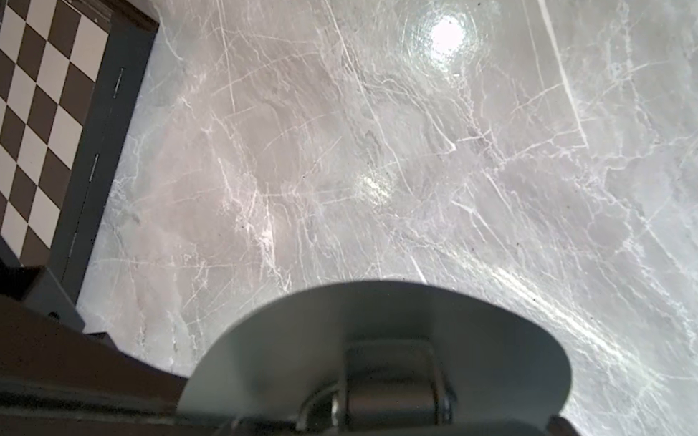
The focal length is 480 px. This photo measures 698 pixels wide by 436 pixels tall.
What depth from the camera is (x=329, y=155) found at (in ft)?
1.031

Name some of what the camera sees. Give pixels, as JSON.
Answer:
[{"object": "phone stand", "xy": [384, 338]}]

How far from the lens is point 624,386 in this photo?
234 millimetres

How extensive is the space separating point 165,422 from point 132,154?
357mm

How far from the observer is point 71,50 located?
0.390 m

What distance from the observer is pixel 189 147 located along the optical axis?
38.5cm

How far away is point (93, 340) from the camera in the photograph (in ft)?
0.384

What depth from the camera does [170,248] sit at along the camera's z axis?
1.345 feet

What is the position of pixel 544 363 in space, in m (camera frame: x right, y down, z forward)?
(0.041, 0.027, 0.098)

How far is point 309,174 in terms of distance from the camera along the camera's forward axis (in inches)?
12.79

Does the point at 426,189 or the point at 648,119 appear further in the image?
the point at 426,189

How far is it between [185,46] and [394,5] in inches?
7.12

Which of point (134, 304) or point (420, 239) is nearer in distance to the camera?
point (420, 239)

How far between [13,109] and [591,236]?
1.545 feet

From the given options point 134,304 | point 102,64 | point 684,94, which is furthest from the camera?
point 134,304

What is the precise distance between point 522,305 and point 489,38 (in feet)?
0.446

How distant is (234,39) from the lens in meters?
0.347

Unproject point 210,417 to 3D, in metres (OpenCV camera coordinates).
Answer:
(-0.028, 0.038, 0.108)
